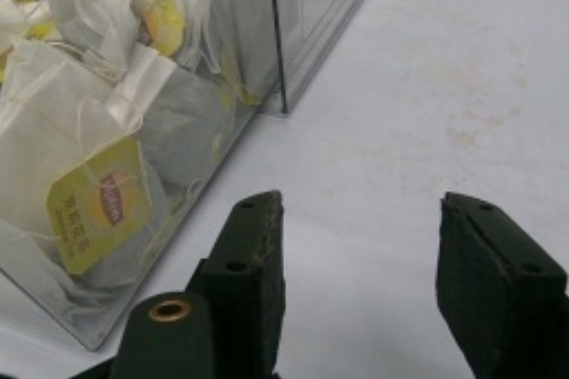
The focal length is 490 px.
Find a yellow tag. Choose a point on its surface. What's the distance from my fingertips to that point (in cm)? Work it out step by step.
Where the fingertips would meet: pixel (361, 244), depth ≈ 11.2 cm
Yellow tag: pixel (99, 199), depth ≈ 12.2 cm
Ahead = object depth - fingertip depth = 12.2 - 11.2 = 1.0 cm
Right of the fingertips ≈ -6.5 cm
Down from the fingertips ≈ -1.1 cm
Straight-line distance = sqrt(ahead^2 + right^2 + down^2) = sqrt(1.0^2 + (-6.5)^2 + (-1.1)^2) = 6.7 cm
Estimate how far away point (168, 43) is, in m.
0.146
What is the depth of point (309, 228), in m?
0.165
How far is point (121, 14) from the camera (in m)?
0.135
